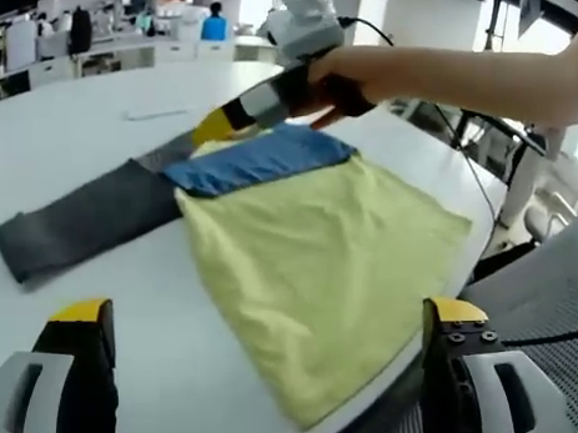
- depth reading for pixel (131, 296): 7.2 in
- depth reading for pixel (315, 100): 9.5 in
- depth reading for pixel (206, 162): 13.7 in
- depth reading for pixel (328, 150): 17.1 in
